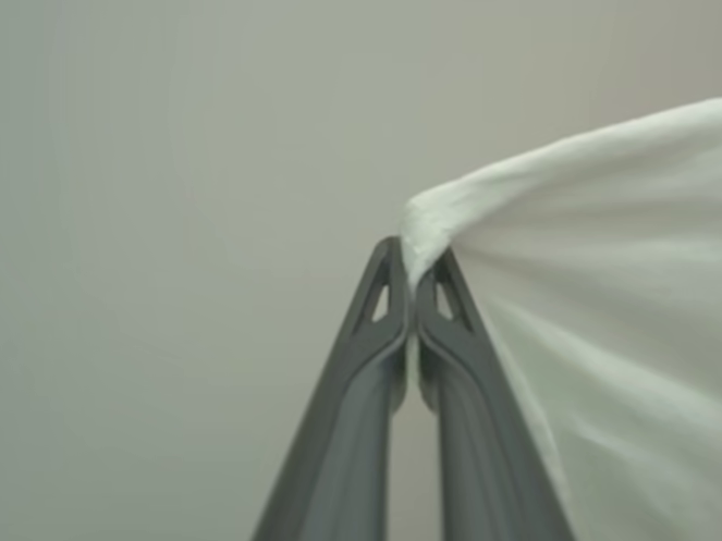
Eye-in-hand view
What's the range from the camera to the point at (x=227, y=393), in mm? Return JSON. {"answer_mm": 386}
depth of the point at (x=182, y=83)
In mm, please. Return JSON. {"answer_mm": 309}
What's the z-distance of the point at (x=323, y=162) from the camera, in mm? Return JSON. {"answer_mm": 321}
Tell me the distance between the point at (x=141, y=238) and the point at (x=182, y=83). In mm, please. Return JSON. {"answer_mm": 101}
Depth estimate for the point at (x=596, y=162), please. In mm, please. Return JSON. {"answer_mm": 109}
How much distance separates the camera from the point at (x=141, y=238), in mm? Return JSON. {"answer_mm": 341}
